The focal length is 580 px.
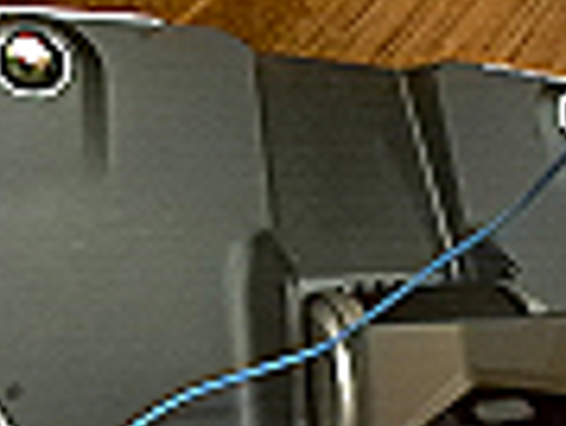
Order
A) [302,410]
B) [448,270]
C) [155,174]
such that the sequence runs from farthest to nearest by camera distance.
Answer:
[448,270] → [155,174] → [302,410]

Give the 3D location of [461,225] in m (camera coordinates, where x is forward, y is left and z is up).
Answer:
(0.541, -0.172, -0.012)

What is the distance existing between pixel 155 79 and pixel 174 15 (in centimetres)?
36.9

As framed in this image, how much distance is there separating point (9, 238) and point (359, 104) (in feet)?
1.122

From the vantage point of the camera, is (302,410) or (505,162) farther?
(505,162)

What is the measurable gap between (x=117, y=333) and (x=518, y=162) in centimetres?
42.3

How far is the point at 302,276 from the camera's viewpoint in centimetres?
48.7

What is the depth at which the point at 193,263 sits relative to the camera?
43.6cm

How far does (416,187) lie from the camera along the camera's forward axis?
1.869 feet

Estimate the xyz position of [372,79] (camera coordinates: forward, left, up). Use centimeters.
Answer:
(61.0, -9.6, 14.2)

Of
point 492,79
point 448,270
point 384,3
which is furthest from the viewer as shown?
point 384,3

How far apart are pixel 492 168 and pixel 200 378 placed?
35.4cm

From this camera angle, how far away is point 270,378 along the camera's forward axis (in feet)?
1.317

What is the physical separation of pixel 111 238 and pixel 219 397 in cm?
13.7

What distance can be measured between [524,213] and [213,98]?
1.070 feet

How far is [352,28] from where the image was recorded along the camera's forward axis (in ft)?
2.966

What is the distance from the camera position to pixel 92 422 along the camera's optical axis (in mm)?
386

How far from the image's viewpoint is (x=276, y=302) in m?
0.425

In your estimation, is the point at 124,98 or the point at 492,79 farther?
the point at 492,79

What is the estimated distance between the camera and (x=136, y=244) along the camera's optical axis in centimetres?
43.2

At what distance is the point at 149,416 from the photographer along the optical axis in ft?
1.251

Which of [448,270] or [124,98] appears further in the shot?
[448,270]

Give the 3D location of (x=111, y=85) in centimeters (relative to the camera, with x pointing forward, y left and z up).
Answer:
(46.5, 13.1, 9.8)
